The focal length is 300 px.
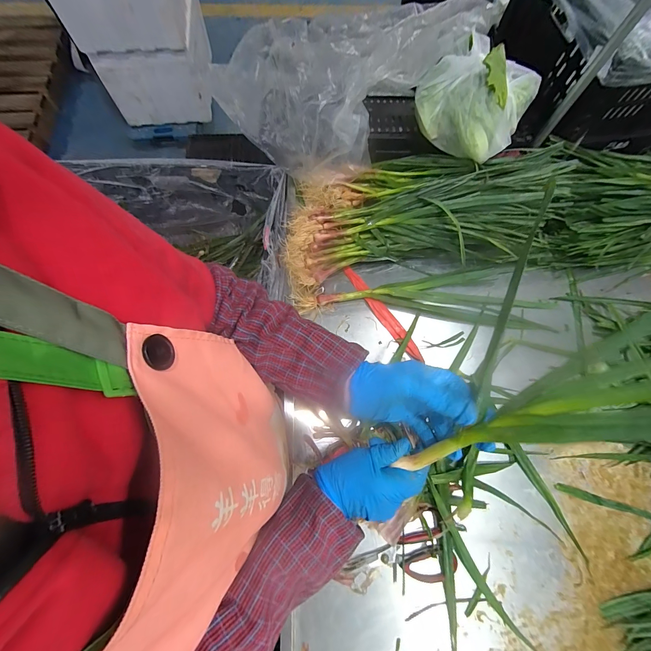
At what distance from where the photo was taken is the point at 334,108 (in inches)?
22.20

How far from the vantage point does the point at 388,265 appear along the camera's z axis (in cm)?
67.5

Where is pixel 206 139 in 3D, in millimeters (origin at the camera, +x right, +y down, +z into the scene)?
(-537, -841, 1362)

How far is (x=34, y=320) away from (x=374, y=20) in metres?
1.012

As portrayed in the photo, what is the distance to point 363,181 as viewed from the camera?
2.282 ft

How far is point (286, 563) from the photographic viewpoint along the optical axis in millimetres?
294

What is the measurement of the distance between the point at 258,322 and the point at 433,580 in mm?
513

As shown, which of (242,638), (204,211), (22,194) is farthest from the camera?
(204,211)

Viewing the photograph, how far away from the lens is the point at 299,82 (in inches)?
24.37

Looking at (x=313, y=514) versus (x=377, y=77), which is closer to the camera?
(x=313, y=514)

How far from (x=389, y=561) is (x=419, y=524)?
0.077 metres

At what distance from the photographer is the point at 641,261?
67.3cm

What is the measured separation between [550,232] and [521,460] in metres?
0.482

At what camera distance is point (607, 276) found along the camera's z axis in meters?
0.668

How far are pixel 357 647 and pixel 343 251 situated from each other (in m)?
0.672

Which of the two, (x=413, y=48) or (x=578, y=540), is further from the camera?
(x=413, y=48)

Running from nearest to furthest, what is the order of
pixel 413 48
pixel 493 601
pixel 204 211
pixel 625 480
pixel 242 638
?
pixel 242 638 → pixel 493 601 → pixel 625 480 → pixel 413 48 → pixel 204 211

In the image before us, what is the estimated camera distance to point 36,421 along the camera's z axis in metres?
0.138

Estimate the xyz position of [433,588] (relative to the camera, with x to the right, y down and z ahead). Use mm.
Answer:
(177, 428, 490)

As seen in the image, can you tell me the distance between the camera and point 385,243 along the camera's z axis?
0.622 meters

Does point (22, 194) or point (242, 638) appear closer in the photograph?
point (22, 194)

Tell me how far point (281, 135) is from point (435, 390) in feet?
2.012

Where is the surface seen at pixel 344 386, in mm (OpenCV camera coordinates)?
(20, 66, 325)
